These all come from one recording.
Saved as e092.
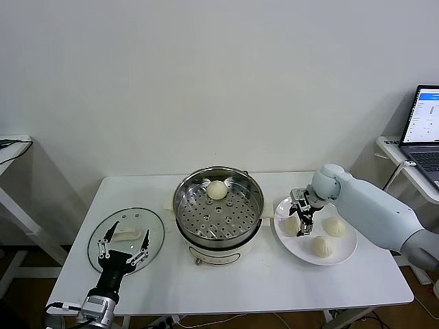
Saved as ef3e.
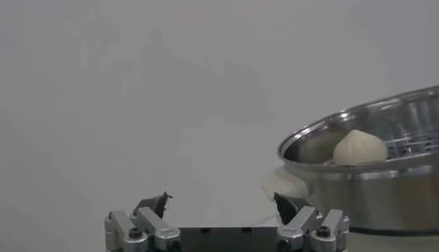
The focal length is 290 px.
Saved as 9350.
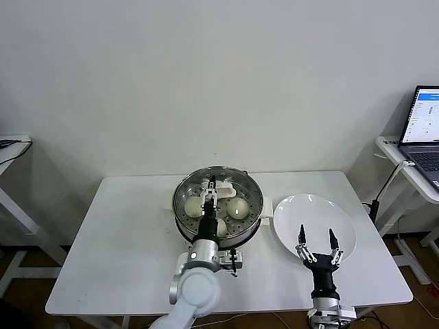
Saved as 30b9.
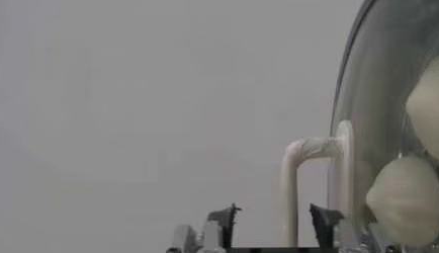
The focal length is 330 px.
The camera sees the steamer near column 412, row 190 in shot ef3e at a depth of twenty-five centimetres.
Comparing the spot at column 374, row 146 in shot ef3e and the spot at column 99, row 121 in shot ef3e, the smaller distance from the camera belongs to the spot at column 374, row 146 in shot ef3e.
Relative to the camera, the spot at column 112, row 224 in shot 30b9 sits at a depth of fifty-four centimetres.
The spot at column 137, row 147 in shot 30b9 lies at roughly fifty-four centimetres from the camera.
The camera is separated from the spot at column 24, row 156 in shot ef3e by sixty centimetres.
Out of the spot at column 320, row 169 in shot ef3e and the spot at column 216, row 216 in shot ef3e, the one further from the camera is the spot at column 216, row 216 in shot ef3e.
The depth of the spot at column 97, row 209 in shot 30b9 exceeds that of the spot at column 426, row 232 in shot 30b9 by thirty centimetres.
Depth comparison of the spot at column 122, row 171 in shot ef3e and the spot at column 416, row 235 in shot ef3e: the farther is the spot at column 122, row 171 in shot ef3e.
